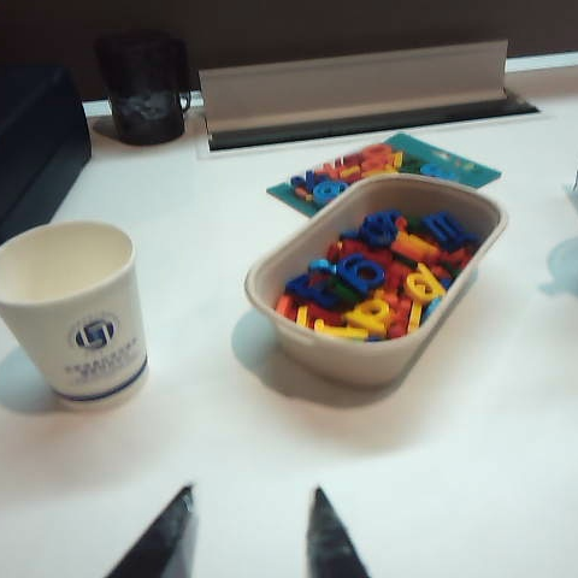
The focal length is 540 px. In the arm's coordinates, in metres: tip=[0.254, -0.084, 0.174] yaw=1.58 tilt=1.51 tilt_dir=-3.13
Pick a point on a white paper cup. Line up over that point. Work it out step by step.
White paper cup: at (60, 283)
Where the gripper would land: below the image
Offset right in the image ~ -0.134 m
Offset up in the image ~ 0.201 m
Image right, in the arm's axes = (cos(yaw), sin(yaw)) = (cos(1.58), sin(1.58)) = (-0.009, 1.000)
Image up, in the arm's axes = (-sin(yaw), cos(yaw)) = (-1.000, -0.009)
Move = offset right * image right + offset up * image up = -0.134 * (-0.009, 1.000) + 0.201 * (-1.000, -0.009) = (-0.200, -0.136) m
New position = tip + move = (0.254, -0.084) + (-0.200, -0.136) = (0.054, -0.220) m
Length of the move = sqrt((-0.200)**2 + (-0.136)**2) = 0.242 m
Lined up before the move (within 0.02 m)? 0.242 >= 0.02, so no
